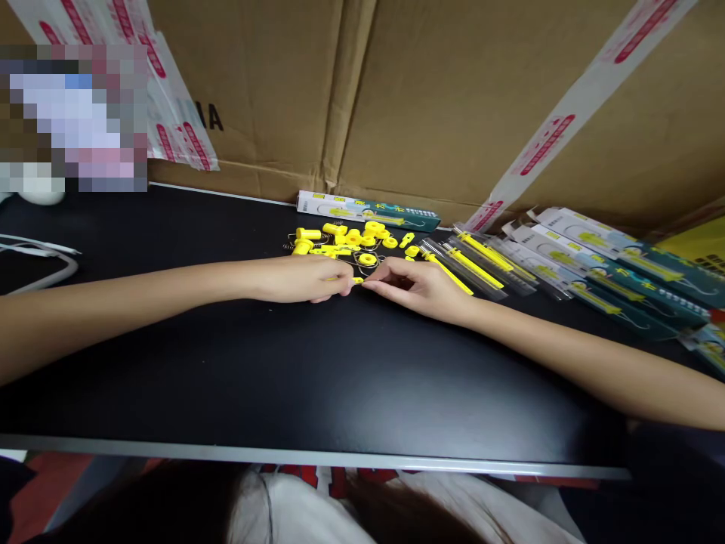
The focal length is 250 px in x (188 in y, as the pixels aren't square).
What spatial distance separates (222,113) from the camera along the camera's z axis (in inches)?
10.91

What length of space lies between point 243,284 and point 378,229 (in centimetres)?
24.0

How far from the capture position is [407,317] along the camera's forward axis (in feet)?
0.884

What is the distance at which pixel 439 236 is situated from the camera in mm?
427

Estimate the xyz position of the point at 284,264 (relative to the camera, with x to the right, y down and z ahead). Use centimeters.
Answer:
(-6.5, -0.9, 19.5)

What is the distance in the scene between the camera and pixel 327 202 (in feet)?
1.208

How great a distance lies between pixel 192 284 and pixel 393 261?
0.174m

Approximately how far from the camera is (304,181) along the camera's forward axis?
1.184 ft

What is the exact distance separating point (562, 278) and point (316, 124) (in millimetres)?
424

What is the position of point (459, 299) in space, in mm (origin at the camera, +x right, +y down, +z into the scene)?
(94, 36, 255)

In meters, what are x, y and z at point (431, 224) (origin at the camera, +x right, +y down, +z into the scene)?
(0.106, -0.100, 0.409)

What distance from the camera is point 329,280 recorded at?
227 millimetres

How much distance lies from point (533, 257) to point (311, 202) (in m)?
0.343

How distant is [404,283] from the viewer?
29.9cm

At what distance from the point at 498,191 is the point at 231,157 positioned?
38.3 centimetres

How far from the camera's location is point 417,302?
10.09 inches

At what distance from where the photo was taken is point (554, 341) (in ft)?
0.800
